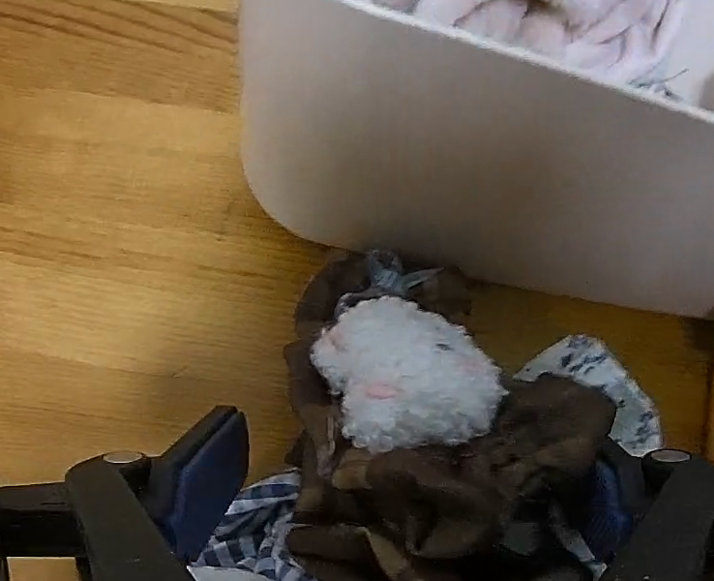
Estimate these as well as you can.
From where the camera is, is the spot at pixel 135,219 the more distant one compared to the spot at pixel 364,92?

Yes

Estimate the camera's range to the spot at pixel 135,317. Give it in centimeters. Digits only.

21.5

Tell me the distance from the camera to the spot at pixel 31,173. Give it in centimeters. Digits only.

22.7

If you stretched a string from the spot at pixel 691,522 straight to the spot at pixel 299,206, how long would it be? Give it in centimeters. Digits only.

14.7

